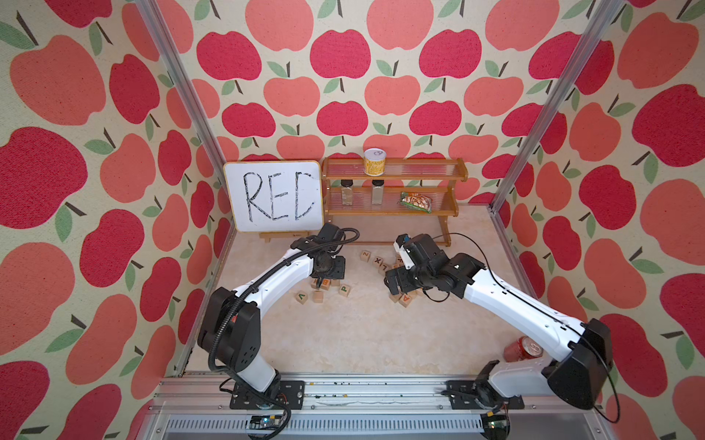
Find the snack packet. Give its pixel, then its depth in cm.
(423, 202), 95.3 cm
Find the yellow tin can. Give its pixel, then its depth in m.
(375, 160), 0.881 m
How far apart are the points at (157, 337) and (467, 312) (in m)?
0.943
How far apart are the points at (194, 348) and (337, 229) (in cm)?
60.8
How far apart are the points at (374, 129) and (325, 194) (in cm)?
30.1
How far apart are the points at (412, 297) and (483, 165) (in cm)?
63.1
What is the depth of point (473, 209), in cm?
122.4
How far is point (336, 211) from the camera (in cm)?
98.8
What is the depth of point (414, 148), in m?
1.062
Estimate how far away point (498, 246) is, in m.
1.094
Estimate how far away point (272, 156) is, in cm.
106.9
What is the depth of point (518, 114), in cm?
94.7
